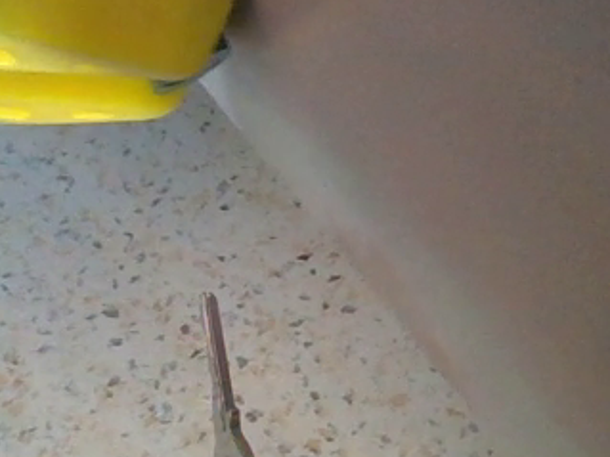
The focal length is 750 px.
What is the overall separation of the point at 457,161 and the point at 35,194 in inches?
5.88

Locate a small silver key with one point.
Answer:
(224, 387)

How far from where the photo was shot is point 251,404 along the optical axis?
15.8 centimetres

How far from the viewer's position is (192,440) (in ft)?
0.51

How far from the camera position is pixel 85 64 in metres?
0.08

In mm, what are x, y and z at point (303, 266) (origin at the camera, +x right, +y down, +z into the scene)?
(-1, 9, 171)

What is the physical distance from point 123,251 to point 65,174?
1.34 inches

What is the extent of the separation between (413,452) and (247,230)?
0.07 meters

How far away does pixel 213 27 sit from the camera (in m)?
0.10

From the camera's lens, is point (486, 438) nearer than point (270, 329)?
Yes

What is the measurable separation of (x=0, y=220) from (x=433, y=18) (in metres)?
0.16

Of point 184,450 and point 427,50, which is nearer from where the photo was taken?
point 427,50

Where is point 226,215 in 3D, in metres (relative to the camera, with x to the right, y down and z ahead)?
(-0.020, -0.003, 0.184)

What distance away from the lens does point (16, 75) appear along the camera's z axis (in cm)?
9.8

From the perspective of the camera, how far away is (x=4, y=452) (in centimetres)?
16.5

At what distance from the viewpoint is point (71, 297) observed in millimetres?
183

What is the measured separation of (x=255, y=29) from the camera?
111mm

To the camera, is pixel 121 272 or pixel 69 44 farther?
pixel 121 272
